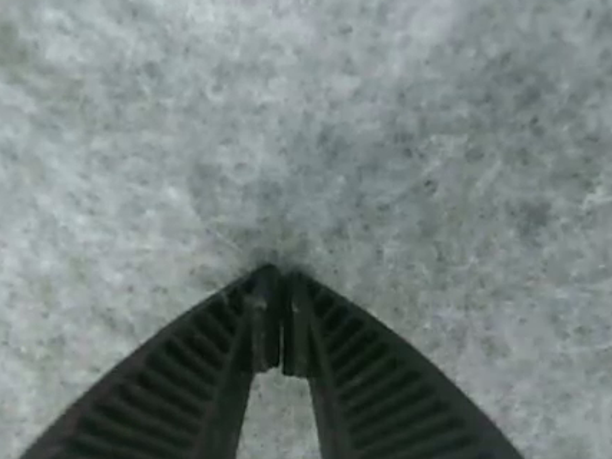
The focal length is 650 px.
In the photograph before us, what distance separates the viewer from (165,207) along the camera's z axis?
11.4 centimetres

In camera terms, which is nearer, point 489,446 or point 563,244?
point 489,446

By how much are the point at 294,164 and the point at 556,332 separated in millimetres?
59

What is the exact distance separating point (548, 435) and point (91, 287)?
0.093 meters

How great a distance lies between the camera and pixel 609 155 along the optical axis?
0.365ft

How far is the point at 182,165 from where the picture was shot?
4.40 inches

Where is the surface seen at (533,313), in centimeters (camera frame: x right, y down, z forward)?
(4.2, 1.6, 12.3)

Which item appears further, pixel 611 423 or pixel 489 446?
pixel 611 423

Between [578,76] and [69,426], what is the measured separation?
0.307ft

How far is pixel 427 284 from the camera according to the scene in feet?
0.396

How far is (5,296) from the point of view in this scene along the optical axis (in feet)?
0.391

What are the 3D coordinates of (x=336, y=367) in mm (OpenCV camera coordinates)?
(5, 21, 101)

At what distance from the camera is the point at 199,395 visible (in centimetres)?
9.5

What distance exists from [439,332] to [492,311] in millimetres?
11

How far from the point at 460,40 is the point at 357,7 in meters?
0.018

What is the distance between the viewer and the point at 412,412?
3.66 inches

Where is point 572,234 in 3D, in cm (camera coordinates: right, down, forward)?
(4.8, 0.1, 11.7)

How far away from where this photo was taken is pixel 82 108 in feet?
0.356

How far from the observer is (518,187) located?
4.47 inches

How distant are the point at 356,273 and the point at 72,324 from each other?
0.053 meters

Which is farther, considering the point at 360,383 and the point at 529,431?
the point at 529,431
